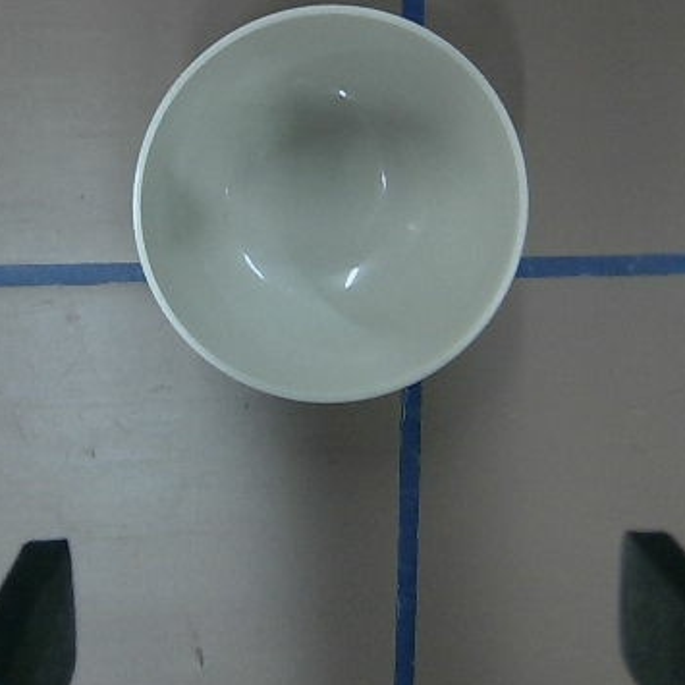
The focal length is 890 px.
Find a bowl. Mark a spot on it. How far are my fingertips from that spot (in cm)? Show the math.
Where the fingertips would meet: at (340, 554), depth ≈ 16.0 cm
Bowl: at (332, 182), depth ≈ 41.1 cm
Ahead = object depth − fingertip depth = 41.1 − 16.0 = 25.1 cm
Right of the fingertips ≈ 1.6 cm
Down from the fingertips ≈ -8.1 cm
Total distance = √(ahead² + right² + down²) = √(25.1² + 1.6² + (-8.1)²) = 26.4 cm
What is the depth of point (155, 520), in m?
0.432
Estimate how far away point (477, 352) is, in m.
0.426
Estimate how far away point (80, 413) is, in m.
0.421
